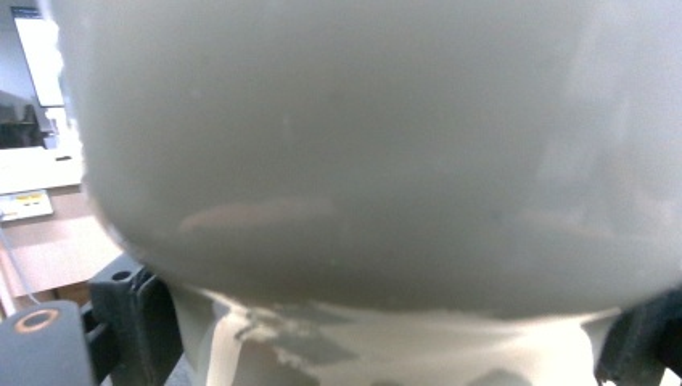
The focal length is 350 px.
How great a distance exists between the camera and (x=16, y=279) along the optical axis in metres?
1.150

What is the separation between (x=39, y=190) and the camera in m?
1.098

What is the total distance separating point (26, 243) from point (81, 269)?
0.178m

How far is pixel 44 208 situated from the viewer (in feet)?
3.669

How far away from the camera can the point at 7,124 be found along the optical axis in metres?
2.922

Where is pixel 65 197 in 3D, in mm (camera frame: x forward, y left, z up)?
(1140, 908, -12)

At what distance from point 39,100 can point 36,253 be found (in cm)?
260.1

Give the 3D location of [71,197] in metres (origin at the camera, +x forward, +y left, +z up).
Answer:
(1.148, 0.893, -0.012)

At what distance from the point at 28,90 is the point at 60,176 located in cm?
261.9

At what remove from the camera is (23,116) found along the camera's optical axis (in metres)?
2.955

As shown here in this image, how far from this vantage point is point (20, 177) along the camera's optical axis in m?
1.064

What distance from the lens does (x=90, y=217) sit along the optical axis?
3.923 ft

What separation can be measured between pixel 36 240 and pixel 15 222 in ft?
0.260

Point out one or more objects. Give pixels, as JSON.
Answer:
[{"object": "tumbler", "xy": [362, 161]}]

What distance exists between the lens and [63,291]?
1.466 metres
